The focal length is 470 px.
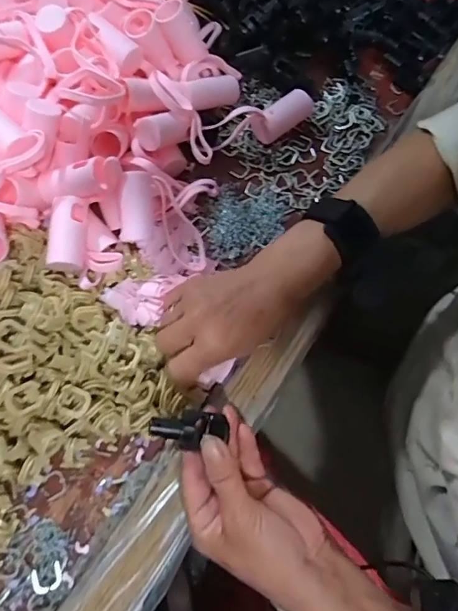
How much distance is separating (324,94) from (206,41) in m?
0.145

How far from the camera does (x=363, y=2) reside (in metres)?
0.501

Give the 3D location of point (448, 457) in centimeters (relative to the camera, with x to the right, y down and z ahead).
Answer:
(12.4, 8.4, 29.4)

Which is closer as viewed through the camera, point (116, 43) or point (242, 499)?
point (242, 499)

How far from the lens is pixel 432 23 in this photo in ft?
1.667

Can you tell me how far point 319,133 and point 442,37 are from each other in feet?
0.594

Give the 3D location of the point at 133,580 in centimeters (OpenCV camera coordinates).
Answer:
(-6.9, 18.9, 35.8)

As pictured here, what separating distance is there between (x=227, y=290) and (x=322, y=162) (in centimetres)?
20.7

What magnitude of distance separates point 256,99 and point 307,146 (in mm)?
76

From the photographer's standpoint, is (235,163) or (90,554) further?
(235,163)

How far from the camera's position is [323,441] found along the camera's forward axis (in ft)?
1.637

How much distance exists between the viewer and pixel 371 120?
19.30 inches

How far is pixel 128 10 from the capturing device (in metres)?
0.431

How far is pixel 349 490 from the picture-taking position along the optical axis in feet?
1.579

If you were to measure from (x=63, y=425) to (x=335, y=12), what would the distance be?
19.80 inches

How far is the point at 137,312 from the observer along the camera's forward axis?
16.45 inches

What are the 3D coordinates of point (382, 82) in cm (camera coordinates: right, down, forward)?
(17.3, -25.3, 50.9)

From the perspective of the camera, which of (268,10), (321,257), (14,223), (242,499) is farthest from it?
(268,10)

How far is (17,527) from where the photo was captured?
37.3 cm

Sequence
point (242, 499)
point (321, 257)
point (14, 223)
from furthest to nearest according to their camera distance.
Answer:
1. point (14, 223)
2. point (321, 257)
3. point (242, 499)

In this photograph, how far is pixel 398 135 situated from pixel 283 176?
131 millimetres

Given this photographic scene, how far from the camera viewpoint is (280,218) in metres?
0.454

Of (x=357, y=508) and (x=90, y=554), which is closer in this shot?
(x=90, y=554)
